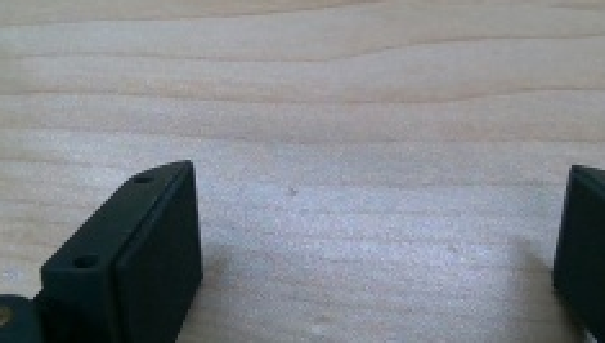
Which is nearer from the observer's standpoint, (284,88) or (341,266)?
(341,266)

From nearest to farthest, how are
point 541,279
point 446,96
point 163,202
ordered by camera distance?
point 163,202 < point 541,279 < point 446,96

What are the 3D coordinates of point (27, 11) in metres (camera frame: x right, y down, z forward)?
(-0.067, -0.039, 0.141)

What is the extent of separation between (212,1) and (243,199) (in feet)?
0.184

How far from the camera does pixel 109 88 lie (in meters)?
0.128

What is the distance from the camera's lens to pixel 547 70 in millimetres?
129

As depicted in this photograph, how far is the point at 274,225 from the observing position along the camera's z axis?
0.111 metres

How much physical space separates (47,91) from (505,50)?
10.6 centimetres

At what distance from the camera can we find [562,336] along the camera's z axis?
0.099m

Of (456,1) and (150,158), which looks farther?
(456,1)

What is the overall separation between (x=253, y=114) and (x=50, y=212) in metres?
0.046

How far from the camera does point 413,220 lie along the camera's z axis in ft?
0.364

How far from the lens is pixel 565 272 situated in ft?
0.322

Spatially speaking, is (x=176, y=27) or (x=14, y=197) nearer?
(x=14, y=197)

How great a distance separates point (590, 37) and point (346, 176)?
0.237ft

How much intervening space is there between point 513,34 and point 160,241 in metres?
0.100

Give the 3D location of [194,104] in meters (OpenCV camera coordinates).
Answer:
(-0.024, -0.015, 0.126)

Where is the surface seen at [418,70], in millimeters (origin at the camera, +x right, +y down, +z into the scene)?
(27, -23, 129)

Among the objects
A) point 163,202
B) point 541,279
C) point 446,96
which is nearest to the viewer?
point 163,202

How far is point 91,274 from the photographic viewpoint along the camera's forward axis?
0.212 feet

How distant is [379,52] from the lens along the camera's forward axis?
13.2 centimetres

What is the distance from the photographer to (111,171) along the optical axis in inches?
4.64

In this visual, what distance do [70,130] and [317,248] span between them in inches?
2.35
